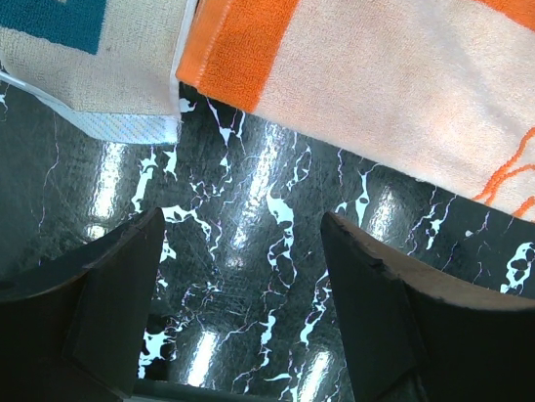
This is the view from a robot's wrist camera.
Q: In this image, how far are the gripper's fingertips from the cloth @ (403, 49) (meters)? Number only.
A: 0.167
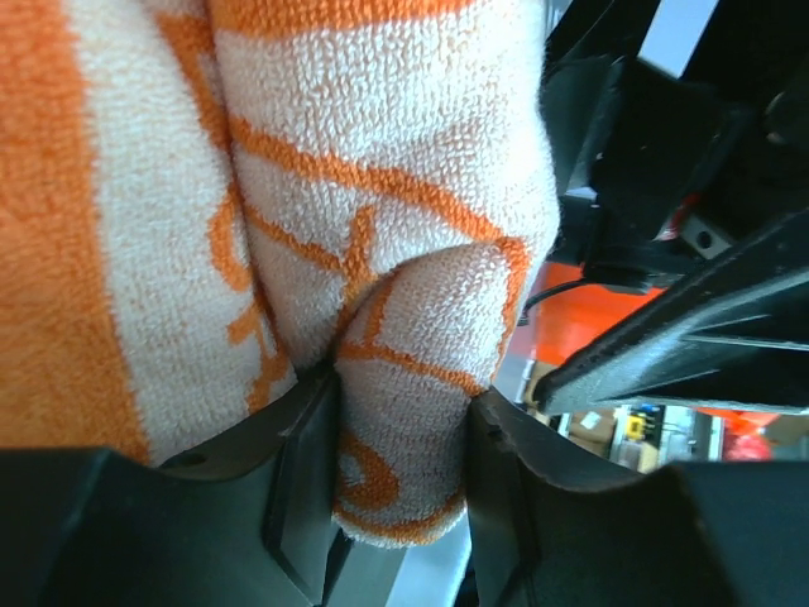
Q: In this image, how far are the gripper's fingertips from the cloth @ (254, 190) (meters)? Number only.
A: 0.072
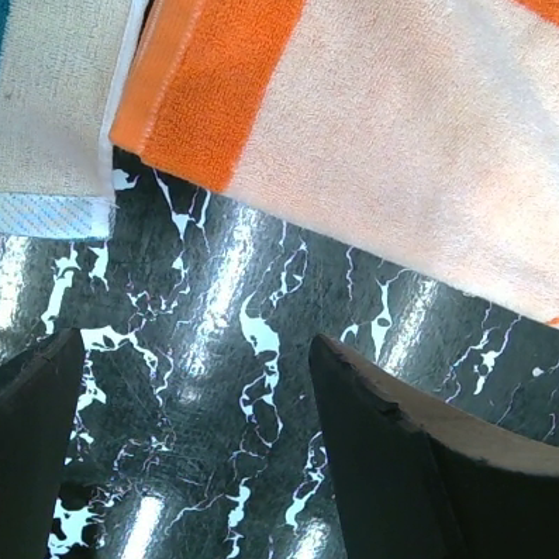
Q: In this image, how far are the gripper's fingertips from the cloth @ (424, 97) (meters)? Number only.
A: 0.156
